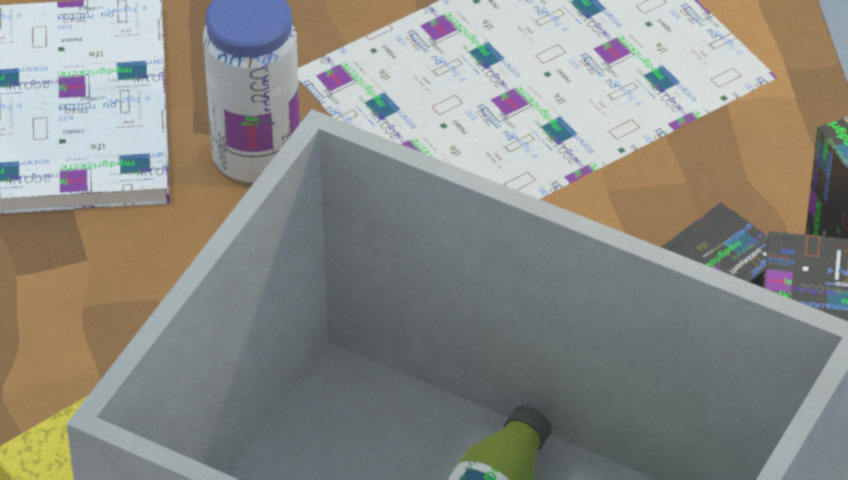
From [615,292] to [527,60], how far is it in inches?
16.63

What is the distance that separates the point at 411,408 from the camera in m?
2.434

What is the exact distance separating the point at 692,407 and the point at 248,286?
30.1 centimetres

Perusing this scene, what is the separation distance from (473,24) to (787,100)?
0.808 ft

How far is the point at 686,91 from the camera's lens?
263.7 cm

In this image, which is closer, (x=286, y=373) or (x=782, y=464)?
(x=782, y=464)

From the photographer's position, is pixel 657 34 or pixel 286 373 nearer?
pixel 286 373

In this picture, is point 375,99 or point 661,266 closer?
point 661,266

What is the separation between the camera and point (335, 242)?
2389mm

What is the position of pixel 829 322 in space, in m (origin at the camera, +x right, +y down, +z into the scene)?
(0.252, 0.051, 2.200)

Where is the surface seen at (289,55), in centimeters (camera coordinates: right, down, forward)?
(-9.5, -13.0, 249.5)

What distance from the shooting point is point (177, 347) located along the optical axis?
2.230m

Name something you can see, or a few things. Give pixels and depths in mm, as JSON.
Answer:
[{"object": "jar", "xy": [250, 83], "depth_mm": 2493}]

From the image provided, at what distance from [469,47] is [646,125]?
154 millimetres

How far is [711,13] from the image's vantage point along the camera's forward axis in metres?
2.692

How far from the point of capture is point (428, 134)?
260.9 centimetres

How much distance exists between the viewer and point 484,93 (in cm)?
263.7

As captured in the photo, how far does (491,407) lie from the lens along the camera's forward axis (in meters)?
2.431
